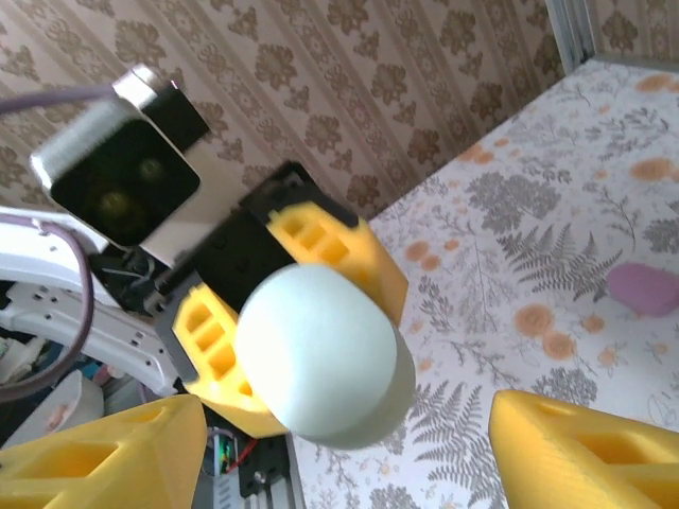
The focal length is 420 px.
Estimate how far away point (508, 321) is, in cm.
46.3
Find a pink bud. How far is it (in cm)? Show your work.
Pixel: (645, 288)
Endpoints: (637, 312), (650, 266)
Size in the image = sqrt((650 - 637)^2 + (312 - 266)^2) = 48 px
Real size: about 4.5 cm
Distance = focal length * real size / size in the image = 420 * 4.5 / 48 = 39.4 cm
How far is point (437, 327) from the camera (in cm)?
51.4
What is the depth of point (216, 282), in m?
0.18
